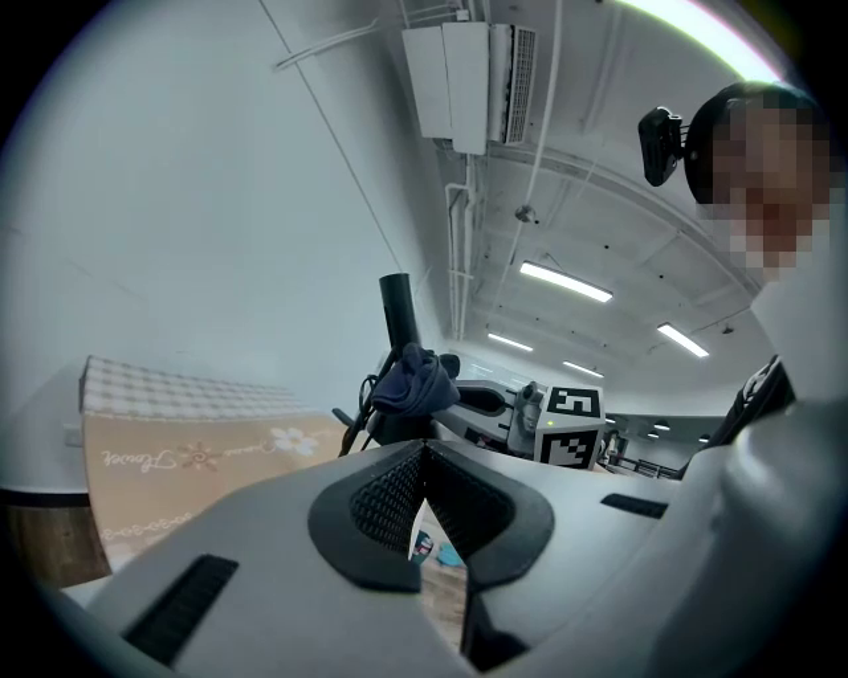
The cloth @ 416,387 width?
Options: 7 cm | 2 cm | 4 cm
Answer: 7 cm
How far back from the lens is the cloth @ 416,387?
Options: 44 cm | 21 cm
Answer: 21 cm
